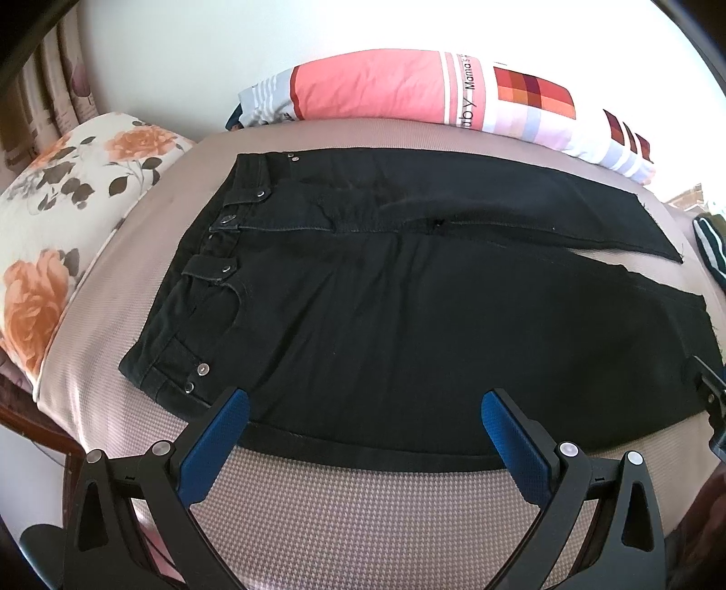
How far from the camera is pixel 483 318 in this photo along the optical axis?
0.202 meters

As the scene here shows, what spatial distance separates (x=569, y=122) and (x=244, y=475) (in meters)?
0.680

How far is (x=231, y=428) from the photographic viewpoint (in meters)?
0.091

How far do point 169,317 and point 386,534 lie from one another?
23.3 centimetres

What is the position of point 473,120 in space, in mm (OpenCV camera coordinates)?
(201, -342, 402)

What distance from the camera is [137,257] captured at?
0.893 feet

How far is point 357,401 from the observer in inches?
6.70

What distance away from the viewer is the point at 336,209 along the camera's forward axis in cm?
25.4

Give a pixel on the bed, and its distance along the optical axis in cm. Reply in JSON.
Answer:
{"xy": [345, 522], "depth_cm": 12.8}

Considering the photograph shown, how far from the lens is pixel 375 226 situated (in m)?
0.250

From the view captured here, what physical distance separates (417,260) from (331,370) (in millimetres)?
118

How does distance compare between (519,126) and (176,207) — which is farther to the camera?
(519,126)

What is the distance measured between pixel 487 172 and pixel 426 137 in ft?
0.448

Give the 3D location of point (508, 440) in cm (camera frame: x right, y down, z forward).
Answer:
(5.2, 4.8, 8.2)

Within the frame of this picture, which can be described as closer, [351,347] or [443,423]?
[443,423]

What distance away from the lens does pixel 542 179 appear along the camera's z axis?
0.325 meters

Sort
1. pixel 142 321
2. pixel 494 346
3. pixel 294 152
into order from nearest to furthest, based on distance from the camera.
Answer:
pixel 494 346 → pixel 142 321 → pixel 294 152

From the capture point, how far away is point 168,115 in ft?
1.622
